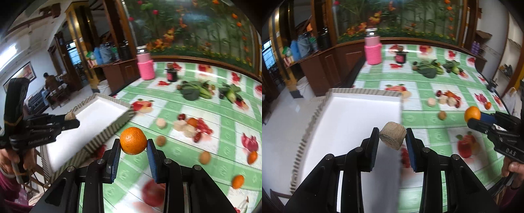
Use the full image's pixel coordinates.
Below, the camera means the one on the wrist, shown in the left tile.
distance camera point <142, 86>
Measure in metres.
0.477
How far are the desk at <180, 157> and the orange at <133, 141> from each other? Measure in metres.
0.142
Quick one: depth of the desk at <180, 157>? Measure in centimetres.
18.7
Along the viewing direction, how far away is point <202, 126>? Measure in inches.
8.8
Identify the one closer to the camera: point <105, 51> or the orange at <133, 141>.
orange at <133, 141>
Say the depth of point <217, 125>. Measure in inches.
8.2
